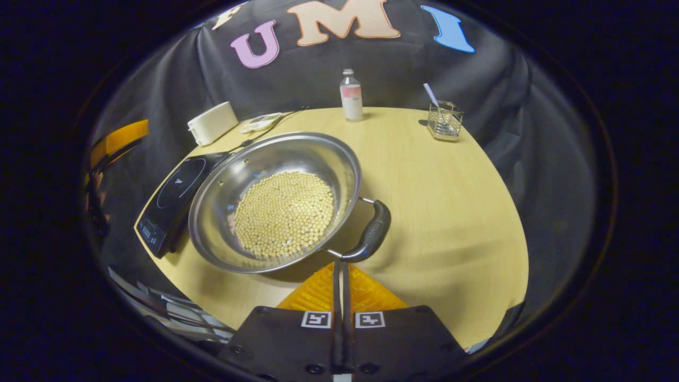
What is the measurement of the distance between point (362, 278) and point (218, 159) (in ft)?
1.453

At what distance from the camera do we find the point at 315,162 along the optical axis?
1.009ft

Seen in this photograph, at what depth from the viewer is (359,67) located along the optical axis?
0.462 meters

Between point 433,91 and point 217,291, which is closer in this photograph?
point 217,291

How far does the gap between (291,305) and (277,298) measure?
0.449ft

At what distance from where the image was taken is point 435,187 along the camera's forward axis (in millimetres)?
282

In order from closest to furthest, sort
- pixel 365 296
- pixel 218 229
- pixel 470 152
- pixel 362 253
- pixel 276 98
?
pixel 365 296 < pixel 362 253 < pixel 218 229 < pixel 470 152 < pixel 276 98

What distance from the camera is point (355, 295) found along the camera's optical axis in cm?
9.6

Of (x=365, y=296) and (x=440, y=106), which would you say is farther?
(x=440, y=106)

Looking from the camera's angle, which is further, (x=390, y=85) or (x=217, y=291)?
(x=390, y=85)

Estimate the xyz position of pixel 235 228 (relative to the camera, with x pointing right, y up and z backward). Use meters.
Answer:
(-0.180, -0.065, -0.252)

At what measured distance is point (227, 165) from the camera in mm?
286

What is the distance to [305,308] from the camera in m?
0.080

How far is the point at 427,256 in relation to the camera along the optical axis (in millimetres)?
200

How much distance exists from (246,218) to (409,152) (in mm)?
370

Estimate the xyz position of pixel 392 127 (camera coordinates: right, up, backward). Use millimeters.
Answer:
(155, 229, -453)

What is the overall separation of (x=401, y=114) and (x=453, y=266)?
1.811ft

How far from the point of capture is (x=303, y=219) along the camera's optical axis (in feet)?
0.835

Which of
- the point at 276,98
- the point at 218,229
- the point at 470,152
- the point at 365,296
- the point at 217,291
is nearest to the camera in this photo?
the point at 365,296

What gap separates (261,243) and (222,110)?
743 millimetres

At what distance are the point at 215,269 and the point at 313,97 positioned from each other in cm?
74.5

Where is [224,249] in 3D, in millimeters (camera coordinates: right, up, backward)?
(-173, -92, -203)

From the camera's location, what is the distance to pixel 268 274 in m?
0.205
